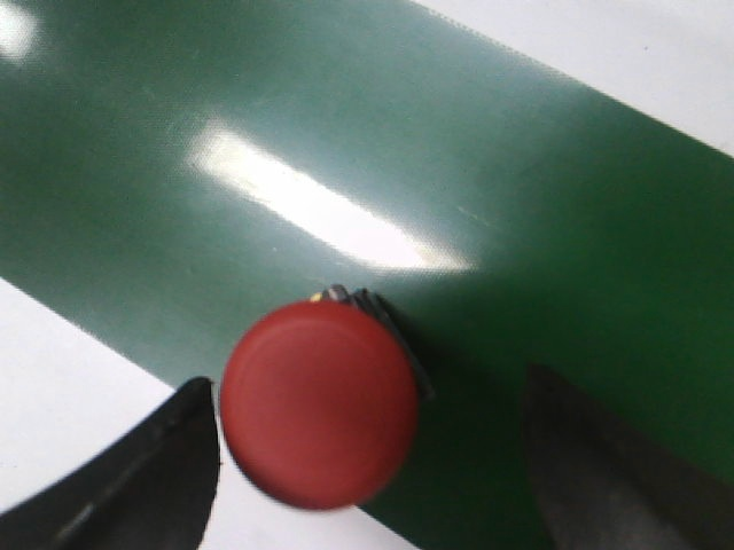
Q: Shift needed to aim at the red button, excluding any forward motion? No need to be exact.
A: left 11 millimetres and up 13 millimetres
Q: what depth is the red button at
No need to be exact.
A: 100 millimetres
